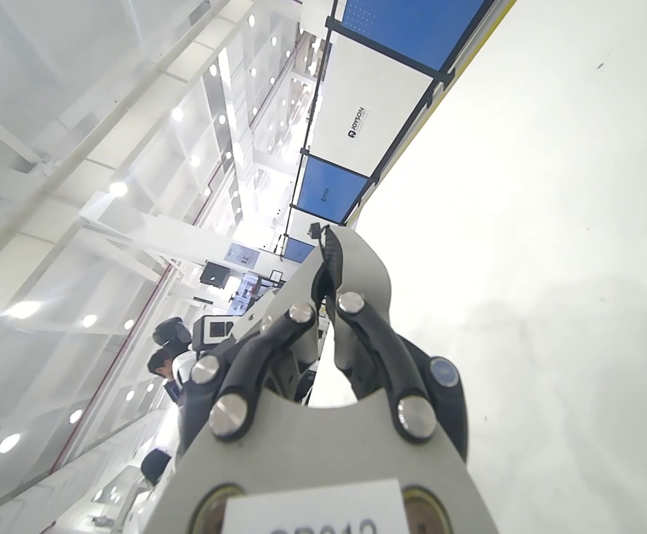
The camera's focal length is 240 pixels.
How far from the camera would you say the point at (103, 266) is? 4.21 m
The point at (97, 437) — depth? 5.03 m
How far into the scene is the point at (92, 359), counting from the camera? 4.69 m
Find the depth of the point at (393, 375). 0.07 m
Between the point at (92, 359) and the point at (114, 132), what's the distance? 3.82 m
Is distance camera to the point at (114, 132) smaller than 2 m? nope
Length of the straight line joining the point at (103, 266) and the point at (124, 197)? 1.22 m
